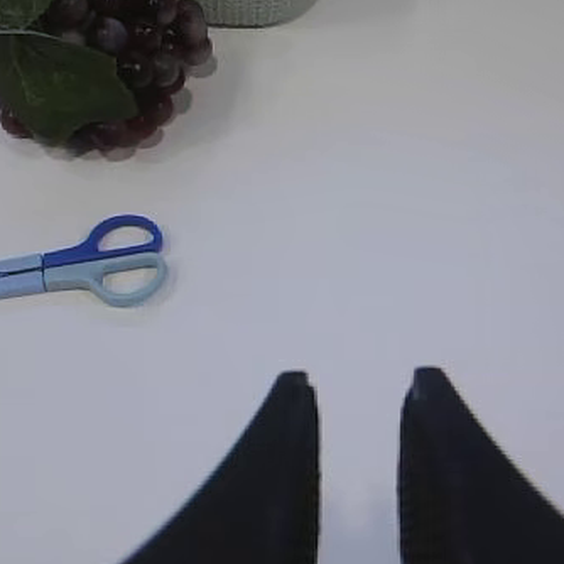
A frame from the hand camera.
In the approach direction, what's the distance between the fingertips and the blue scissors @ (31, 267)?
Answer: 24.8 cm from the fingertips.
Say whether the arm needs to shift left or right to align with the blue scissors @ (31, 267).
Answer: That's left.
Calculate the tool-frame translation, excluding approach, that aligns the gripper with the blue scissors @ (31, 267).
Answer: Go 14.6 cm left and 10.7 cm down.
